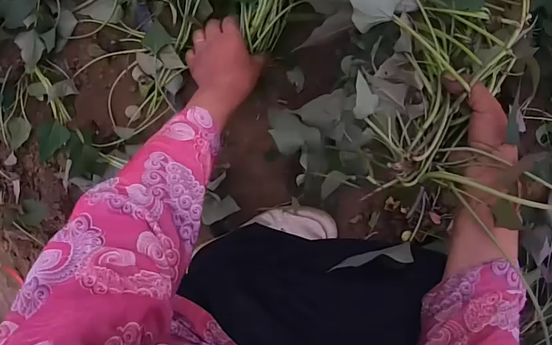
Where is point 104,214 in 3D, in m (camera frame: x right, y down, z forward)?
(-0.127, 0.032, 0.285)

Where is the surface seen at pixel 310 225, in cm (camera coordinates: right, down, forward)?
(5.1, 7.8, 59.8)

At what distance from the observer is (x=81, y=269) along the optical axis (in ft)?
0.78

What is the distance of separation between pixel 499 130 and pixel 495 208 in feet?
0.21

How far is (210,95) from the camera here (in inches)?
17.56

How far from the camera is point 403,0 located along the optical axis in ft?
1.16

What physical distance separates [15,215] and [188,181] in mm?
336

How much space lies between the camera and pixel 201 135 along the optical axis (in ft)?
1.29

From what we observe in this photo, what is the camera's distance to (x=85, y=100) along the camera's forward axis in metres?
0.57

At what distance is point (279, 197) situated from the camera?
0.63 m

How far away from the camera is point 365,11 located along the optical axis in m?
0.34

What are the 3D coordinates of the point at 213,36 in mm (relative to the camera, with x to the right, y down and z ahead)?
(-75, -171, 488)

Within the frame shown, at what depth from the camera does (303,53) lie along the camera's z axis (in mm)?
600

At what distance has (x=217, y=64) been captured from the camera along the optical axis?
46.5 centimetres
